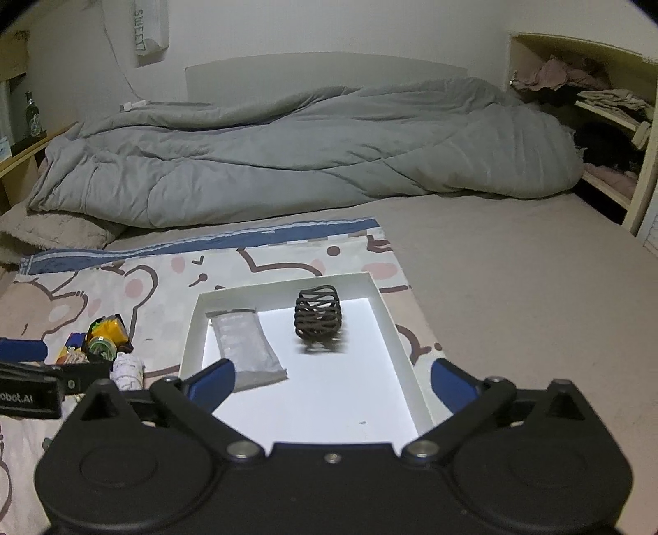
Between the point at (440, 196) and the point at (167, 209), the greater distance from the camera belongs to the point at (440, 196).
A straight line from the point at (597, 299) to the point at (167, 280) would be 86.2 cm long.
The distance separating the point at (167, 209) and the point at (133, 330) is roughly 35.3 cm.
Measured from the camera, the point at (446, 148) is 74.7 cm away.
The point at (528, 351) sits 40.1 cm from the camera.
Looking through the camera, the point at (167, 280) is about 50.7 cm away.
